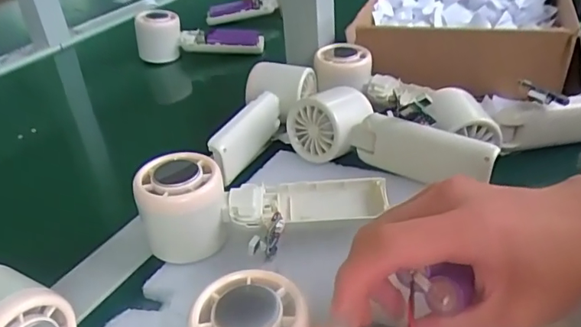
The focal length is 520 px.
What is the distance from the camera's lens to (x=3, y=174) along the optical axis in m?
0.91

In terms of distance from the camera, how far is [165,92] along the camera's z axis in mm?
714

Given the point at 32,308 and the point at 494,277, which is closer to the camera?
the point at 494,277

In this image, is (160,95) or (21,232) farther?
(21,232)

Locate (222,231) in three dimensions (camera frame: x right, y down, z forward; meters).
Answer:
(-0.045, 0.045, 0.346)

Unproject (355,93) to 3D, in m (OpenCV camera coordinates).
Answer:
(0.055, -0.059, 0.438)

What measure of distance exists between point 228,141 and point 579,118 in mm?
283

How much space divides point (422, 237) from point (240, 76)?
20.77 inches

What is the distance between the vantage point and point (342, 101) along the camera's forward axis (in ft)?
1.40

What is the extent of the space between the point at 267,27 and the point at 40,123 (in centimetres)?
41.0

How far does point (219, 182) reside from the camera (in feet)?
1.11

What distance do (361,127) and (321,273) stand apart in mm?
123

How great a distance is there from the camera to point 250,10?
75.4 centimetres

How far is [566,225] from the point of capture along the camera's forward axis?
0.728 feet

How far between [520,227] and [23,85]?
79.8cm

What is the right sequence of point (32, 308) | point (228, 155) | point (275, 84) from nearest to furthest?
point (32, 308) → point (228, 155) → point (275, 84)

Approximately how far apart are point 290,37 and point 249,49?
0.06 meters

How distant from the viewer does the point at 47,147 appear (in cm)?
87.8

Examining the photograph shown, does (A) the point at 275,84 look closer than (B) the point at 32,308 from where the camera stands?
No

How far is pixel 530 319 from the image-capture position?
0.22 metres

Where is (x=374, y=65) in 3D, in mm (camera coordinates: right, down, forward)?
(84, -98, 513)

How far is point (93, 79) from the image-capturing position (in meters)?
0.77

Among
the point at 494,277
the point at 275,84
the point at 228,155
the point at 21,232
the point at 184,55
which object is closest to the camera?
the point at 494,277
